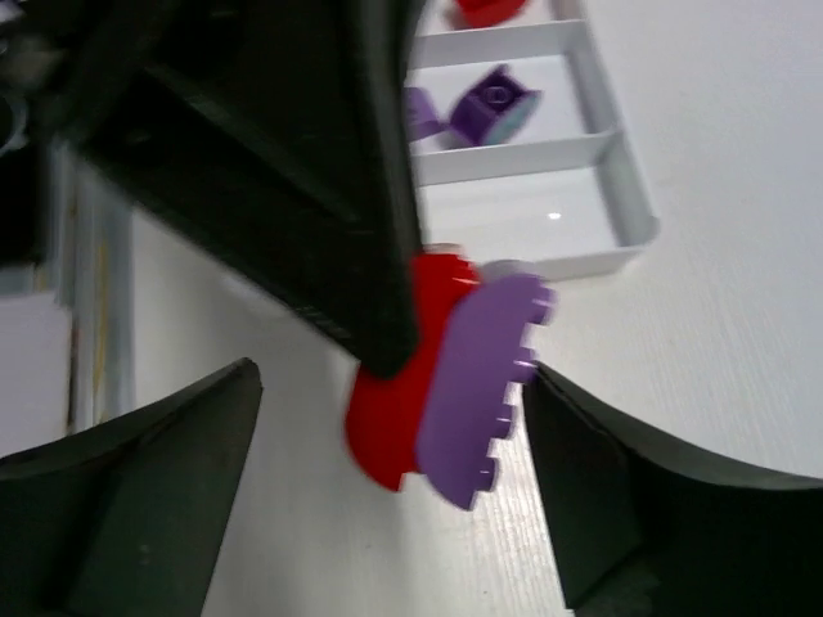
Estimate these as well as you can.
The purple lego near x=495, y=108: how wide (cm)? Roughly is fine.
5 centimetres

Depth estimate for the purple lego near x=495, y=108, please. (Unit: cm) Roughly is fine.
33 centimetres

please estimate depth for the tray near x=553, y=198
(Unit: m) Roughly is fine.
0.36 metres

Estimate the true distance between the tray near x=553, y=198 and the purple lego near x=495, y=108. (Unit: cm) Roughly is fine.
8 centimetres

